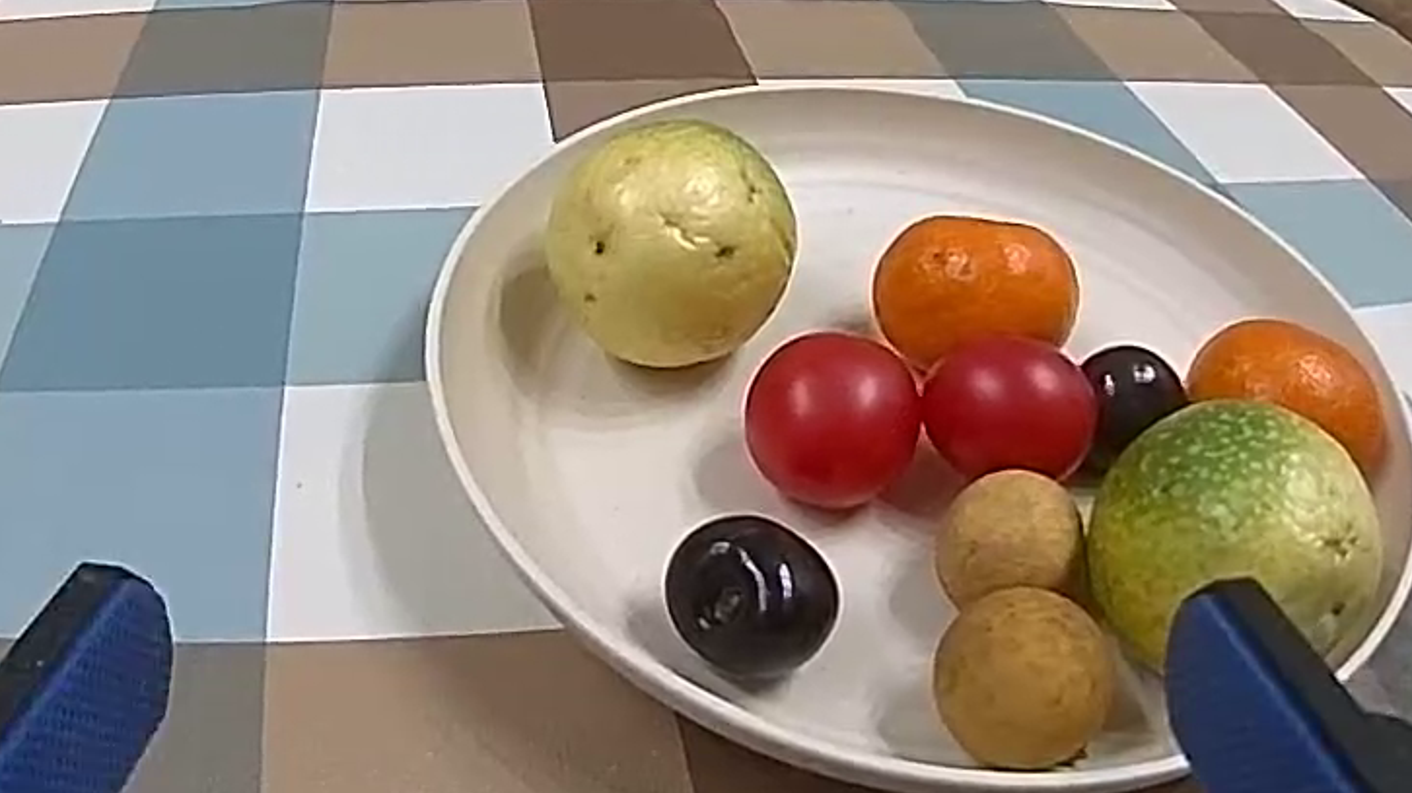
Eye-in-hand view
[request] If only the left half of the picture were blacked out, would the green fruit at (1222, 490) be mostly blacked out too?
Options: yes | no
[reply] no
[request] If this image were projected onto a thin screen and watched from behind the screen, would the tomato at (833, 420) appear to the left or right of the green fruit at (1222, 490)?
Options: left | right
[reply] right
